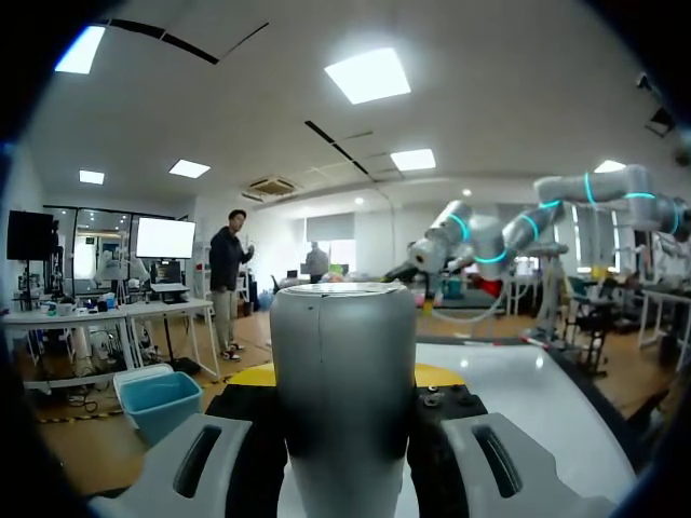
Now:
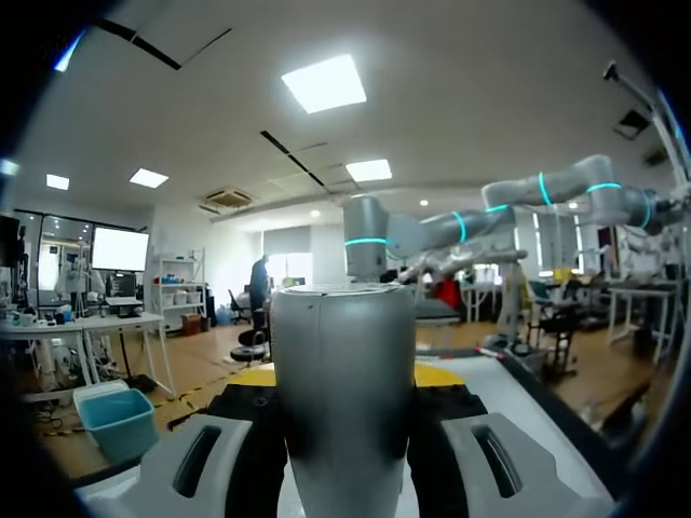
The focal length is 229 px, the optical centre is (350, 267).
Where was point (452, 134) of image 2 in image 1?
[495, 125]
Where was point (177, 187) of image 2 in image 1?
[219, 176]
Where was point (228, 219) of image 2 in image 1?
[271, 207]
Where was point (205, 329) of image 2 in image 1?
[248, 313]
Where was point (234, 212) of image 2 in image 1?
[278, 199]
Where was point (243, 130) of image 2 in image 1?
[286, 121]
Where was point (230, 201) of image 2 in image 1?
[274, 189]
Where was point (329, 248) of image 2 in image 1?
[373, 235]
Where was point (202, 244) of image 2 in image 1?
[245, 231]
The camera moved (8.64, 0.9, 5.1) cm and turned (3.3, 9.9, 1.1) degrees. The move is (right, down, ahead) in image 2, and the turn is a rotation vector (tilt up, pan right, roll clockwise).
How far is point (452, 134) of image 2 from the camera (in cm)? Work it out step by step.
In image 1: (495, 125)
Lens distortion: too large to triangulate
Depth by eye ~ 218.4 cm
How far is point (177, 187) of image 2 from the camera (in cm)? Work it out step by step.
In image 1: (219, 176)
Lens distortion: too large to triangulate
Depth by eye ~ 286.5 cm
